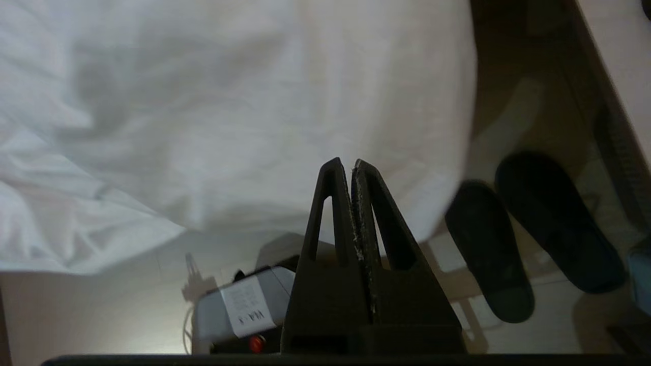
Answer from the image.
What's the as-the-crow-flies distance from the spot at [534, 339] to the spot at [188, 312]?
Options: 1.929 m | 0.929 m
0.929 m
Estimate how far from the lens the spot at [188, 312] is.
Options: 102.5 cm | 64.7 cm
102.5 cm
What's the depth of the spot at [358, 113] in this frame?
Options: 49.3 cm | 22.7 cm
22.7 cm
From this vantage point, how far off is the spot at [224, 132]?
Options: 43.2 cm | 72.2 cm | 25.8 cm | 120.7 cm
25.8 cm
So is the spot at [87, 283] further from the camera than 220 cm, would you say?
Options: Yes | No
No
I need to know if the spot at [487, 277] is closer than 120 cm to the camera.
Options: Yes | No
Yes
